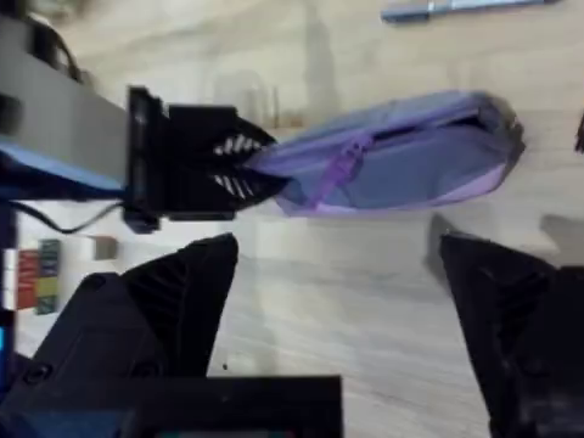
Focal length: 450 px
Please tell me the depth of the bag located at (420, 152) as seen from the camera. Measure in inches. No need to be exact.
12 in
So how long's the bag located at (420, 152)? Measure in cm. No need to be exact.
18 cm
